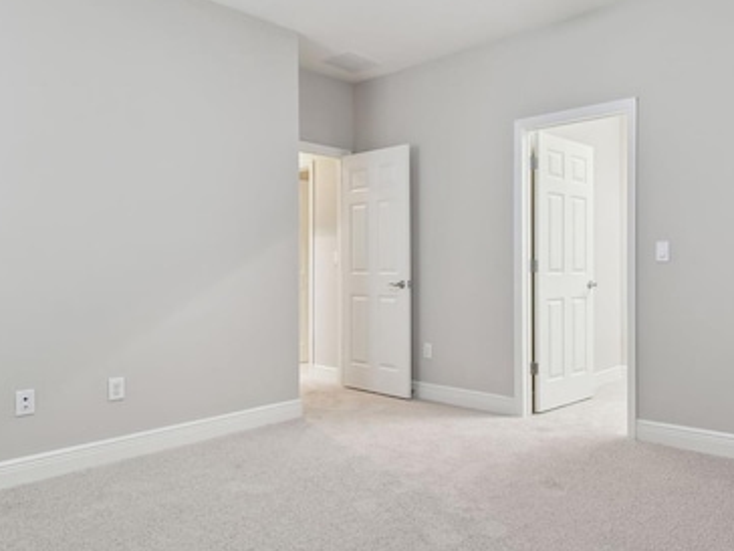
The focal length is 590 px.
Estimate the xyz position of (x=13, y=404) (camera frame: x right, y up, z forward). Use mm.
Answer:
(-1696, -631, 3178)

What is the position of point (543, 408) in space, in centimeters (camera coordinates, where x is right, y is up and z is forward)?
(129, -96, 413)

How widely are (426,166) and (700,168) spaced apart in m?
2.12

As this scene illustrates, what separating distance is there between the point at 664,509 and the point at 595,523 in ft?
1.19

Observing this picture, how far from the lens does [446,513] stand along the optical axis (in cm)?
251

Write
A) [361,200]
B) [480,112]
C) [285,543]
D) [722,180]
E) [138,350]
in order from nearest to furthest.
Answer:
1. [285,543]
2. [722,180]
3. [138,350]
4. [480,112]
5. [361,200]

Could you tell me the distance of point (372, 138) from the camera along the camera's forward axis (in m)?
5.14

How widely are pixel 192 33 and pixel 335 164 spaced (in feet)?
7.21

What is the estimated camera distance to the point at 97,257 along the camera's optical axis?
3.44 metres

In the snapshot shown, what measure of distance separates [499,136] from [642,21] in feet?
3.95

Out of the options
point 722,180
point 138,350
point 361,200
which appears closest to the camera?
point 722,180

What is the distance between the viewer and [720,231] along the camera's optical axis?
3044mm

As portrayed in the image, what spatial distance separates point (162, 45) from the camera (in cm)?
366

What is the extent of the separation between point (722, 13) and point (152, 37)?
3236mm

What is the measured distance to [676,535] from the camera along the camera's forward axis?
2.16 metres

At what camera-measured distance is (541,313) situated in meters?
4.11

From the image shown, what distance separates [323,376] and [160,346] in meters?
2.45

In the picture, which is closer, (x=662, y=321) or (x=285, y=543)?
(x=285, y=543)

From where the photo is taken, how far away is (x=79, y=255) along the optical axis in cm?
338

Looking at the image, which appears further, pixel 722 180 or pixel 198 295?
pixel 198 295

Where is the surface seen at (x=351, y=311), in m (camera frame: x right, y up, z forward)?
(-0.10, -0.32, 5.26)

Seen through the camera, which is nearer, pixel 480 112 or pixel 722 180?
pixel 722 180

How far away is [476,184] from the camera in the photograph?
433 cm
